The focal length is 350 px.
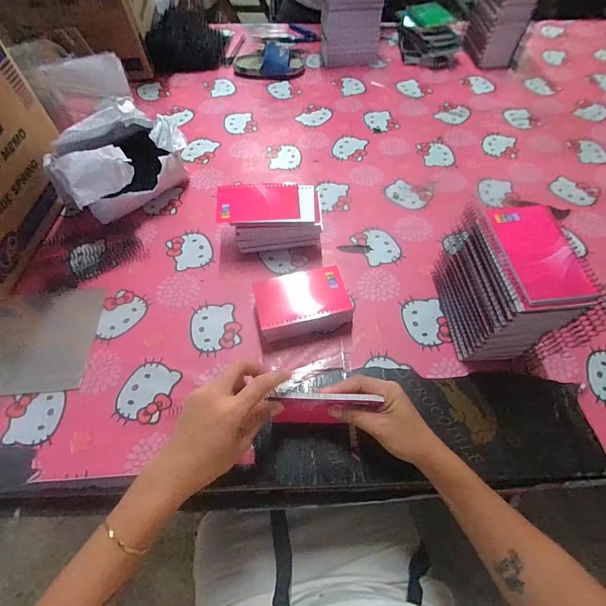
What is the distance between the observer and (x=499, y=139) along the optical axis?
767 millimetres

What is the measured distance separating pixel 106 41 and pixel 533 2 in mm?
985

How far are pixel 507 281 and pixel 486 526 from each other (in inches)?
10.14

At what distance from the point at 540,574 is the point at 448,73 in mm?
1051

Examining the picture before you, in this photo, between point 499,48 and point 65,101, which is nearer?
point 65,101

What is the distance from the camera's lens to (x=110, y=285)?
57.1 cm

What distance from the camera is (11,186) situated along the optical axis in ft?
1.802

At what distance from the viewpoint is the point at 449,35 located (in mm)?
895

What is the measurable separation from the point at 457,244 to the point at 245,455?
0.394m

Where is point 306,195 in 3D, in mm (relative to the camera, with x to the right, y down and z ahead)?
(5, -172, 567)

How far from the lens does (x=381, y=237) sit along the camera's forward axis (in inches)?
24.54

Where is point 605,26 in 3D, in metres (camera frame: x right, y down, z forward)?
(0.888, -0.813, 1.039)

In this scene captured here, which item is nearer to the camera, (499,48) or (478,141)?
(478,141)

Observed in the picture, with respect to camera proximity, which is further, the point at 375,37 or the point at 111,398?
the point at 375,37

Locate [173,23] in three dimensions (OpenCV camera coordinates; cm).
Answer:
(-32.5, -69.9, 88.4)

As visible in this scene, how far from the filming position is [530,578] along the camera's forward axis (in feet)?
1.126

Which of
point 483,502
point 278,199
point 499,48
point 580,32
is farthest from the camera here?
point 580,32

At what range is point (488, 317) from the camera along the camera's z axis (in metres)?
0.432

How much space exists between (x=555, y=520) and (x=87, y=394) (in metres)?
1.650

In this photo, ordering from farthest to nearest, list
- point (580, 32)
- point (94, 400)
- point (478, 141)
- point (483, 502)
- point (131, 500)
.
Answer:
point (580, 32) → point (478, 141) → point (94, 400) → point (483, 502) → point (131, 500)

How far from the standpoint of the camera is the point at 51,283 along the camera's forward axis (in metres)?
0.569

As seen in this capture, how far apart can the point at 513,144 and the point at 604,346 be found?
47.0 centimetres

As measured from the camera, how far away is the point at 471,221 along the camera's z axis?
450 millimetres
